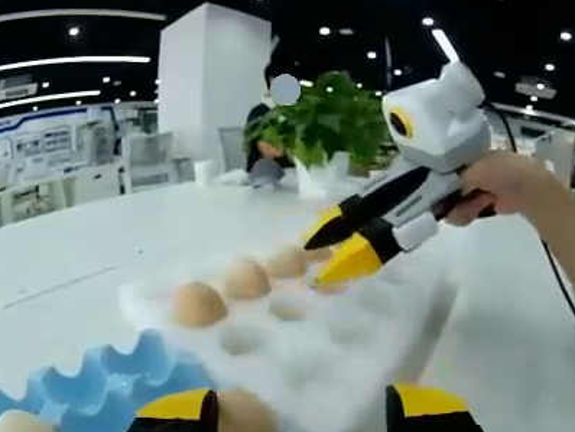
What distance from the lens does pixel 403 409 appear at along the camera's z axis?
0.081m

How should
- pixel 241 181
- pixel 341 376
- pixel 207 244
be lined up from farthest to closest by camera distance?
1. pixel 241 181
2. pixel 207 244
3. pixel 341 376

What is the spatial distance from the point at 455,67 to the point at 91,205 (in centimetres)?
93.3

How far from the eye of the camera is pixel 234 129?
67.76 inches

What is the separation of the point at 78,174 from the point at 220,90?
5.719 ft

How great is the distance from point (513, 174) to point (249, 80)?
11.919 feet

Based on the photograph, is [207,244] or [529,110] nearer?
[207,244]

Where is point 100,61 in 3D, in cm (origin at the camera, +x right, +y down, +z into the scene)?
(-308.9, -265.4, 395.0)

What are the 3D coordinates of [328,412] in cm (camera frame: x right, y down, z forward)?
(2.1, 9.9, 13.2)

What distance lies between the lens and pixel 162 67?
11.209ft

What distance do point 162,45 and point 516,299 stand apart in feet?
14.290

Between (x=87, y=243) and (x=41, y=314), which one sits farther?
(x=87, y=243)

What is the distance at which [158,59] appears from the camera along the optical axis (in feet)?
14.783

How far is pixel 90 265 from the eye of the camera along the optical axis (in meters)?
0.378

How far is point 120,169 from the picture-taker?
2.414 metres

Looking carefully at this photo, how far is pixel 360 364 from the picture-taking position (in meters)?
0.171

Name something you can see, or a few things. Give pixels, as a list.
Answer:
- blue egg tray (97, 392)

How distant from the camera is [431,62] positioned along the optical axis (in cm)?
432.1
